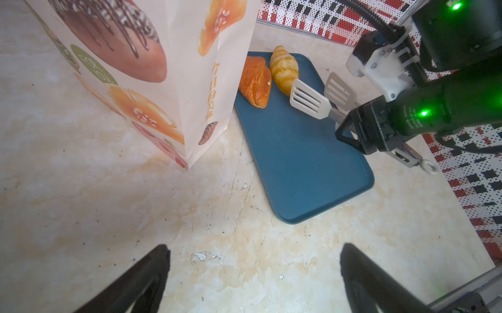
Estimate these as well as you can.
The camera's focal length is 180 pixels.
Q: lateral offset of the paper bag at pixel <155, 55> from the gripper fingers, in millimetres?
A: 60 mm left.
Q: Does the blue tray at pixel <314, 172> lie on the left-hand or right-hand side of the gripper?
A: Right.
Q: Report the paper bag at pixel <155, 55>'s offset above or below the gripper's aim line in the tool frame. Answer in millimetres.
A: 89 mm up.
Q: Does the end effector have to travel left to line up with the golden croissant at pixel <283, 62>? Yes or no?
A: No.
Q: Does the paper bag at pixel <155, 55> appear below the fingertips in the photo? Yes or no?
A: No.
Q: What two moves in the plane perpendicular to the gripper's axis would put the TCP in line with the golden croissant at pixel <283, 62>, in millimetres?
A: 69 mm right, 82 mm up.
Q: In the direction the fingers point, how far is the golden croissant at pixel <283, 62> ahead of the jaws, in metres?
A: 0.383 m.
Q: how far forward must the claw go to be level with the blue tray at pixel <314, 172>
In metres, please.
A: 0.246 m.
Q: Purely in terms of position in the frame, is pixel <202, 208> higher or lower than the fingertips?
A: Higher.
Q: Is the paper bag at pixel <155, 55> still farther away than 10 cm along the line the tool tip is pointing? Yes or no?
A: No.
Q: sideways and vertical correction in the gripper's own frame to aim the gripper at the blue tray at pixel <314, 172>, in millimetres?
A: 126 mm right, 106 mm down.
